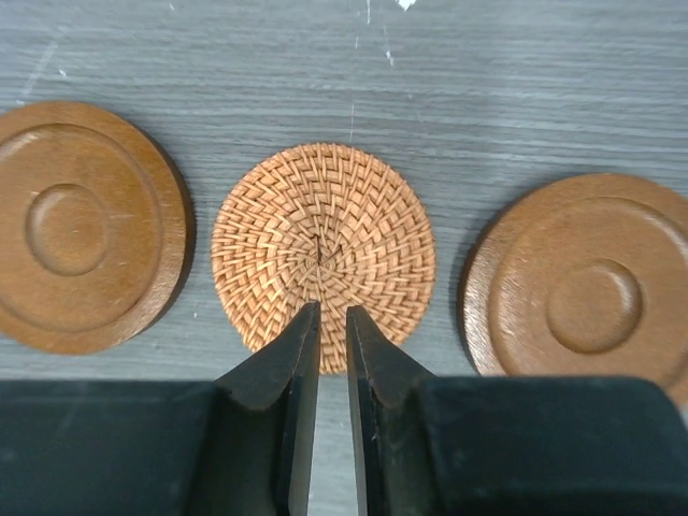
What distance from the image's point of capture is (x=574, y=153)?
0.580 feet

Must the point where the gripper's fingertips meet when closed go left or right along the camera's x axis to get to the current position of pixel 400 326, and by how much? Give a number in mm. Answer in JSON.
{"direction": "right", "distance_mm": 29}

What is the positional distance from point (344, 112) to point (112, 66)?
0.342 feet

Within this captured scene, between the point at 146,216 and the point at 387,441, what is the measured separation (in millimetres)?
162

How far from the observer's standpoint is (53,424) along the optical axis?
0.106 feet

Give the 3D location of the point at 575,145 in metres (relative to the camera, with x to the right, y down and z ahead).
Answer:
(0.100, -0.049, 0.176)

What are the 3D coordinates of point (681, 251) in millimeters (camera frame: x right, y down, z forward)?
(138, -5, 168)

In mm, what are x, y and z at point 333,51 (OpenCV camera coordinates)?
(-2, -90, 178)

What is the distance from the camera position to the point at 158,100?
0.184 m

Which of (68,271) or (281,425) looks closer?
(281,425)

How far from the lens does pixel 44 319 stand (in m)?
0.185

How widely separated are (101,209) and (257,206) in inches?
2.74

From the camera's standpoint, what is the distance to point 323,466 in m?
0.194

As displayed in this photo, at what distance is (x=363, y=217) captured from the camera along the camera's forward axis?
0.179 metres

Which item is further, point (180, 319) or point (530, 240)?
point (180, 319)

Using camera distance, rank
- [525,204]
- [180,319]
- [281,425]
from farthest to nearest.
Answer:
1. [180,319]
2. [525,204]
3. [281,425]

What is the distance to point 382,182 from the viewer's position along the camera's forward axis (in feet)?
0.581

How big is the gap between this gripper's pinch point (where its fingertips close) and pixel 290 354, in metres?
0.054

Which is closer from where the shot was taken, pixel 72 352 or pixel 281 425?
pixel 281 425

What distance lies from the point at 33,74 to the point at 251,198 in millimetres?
113

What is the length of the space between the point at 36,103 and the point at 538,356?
0.773 ft

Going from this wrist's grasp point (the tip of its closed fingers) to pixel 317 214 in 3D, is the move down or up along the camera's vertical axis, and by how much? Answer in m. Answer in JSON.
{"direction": "up", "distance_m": 0.038}

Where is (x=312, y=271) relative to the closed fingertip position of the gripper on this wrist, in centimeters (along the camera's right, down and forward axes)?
(-0.9, -1.4, 3.2)

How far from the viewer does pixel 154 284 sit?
7.10 inches

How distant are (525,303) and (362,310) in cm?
7.9

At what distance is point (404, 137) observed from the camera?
180 mm

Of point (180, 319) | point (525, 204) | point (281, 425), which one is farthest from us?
point (180, 319)
